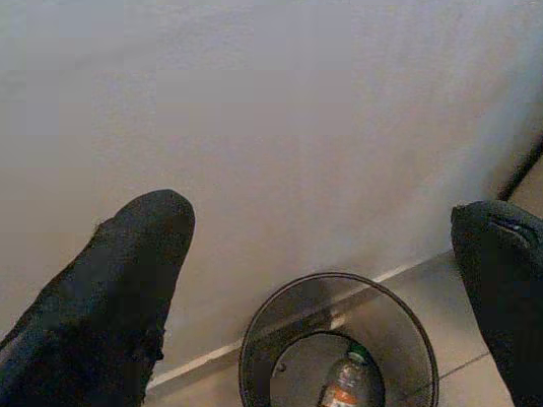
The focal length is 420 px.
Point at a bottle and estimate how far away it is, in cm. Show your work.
Location: (345, 381)
Endpoints: (326, 382), (360, 396)
Size in pixels = √((360 − 326)² + (396 − 382)²) = 37 px
Physical size ≈ 6.2 cm
Depth = focal length × physical size ÷ size in pixels = 420 × 6.2 ÷ 37 = 70.4 cm
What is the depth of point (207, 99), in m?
0.27
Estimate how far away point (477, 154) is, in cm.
53.8
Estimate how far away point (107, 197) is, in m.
0.30
